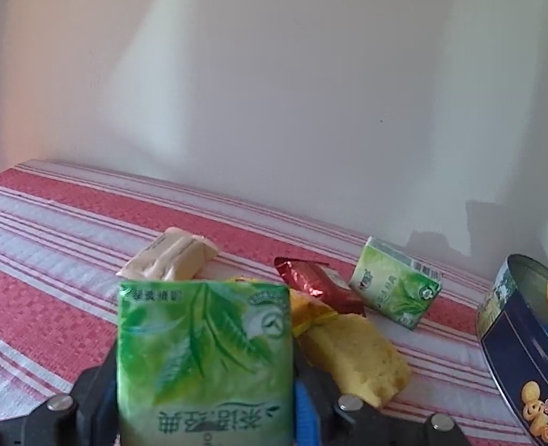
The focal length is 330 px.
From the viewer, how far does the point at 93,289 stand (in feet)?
0.675

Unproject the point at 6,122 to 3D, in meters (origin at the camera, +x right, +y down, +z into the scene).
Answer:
(-0.442, -0.191, 0.402)

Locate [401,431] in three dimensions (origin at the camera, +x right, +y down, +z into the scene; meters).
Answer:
(0.039, 0.055, 0.073)

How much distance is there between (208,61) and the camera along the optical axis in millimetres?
345

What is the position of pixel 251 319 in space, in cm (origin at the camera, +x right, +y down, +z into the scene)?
(-0.6, 2.9, 9.4)

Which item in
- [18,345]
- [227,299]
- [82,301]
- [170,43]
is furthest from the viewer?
[170,43]

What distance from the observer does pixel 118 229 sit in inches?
11.13

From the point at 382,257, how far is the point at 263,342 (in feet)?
0.588

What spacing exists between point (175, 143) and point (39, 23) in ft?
0.990

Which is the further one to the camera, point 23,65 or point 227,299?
point 23,65

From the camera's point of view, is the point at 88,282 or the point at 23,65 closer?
the point at 88,282

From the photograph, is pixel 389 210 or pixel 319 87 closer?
pixel 319 87

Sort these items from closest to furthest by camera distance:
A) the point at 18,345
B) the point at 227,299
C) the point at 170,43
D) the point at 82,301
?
the point at 227,299 → the point at 18,345 → the point at 82,301 → the point at 170,43

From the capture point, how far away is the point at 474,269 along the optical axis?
0.400m

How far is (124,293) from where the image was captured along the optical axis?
86mm

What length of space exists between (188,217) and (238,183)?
9.5 centimetres

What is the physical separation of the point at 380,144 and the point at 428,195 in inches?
3.47

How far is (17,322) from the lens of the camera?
0.513ft

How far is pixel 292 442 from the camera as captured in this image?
83mm

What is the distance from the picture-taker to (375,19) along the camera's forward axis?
0.301 meters

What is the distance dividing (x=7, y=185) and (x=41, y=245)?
168 millimetres

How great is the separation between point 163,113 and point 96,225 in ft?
0.574

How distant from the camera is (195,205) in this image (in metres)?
0.362
